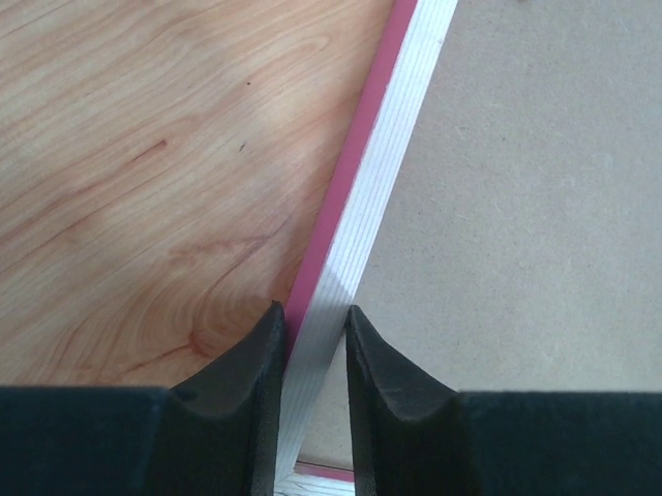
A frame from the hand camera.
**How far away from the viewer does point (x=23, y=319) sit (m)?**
0.124 m.

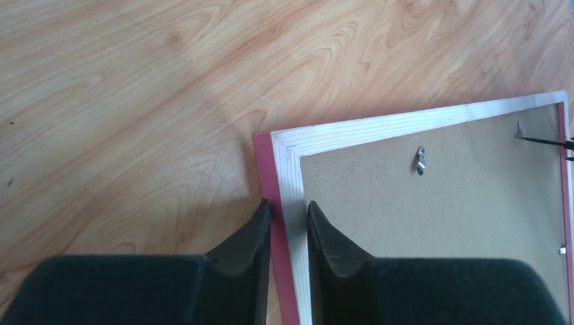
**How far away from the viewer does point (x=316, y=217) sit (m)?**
0.115 m.

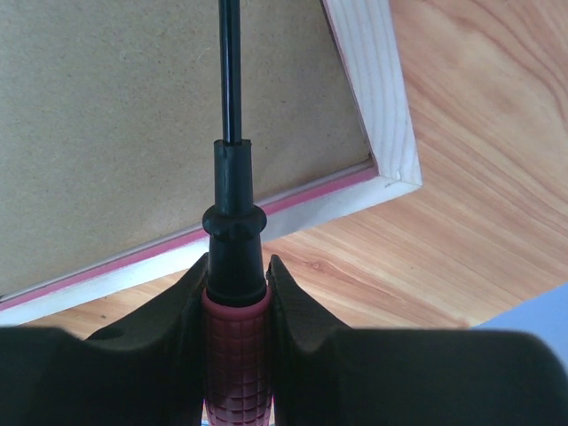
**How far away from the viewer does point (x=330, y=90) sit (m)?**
0.127 m.

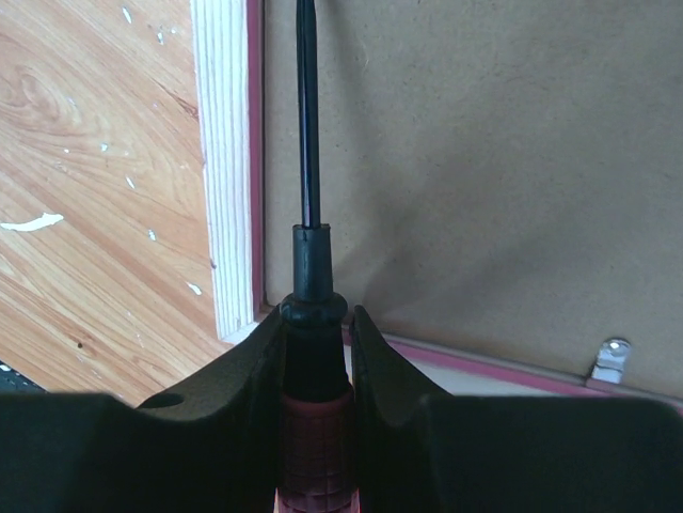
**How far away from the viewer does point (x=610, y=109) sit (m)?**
0.109 m.

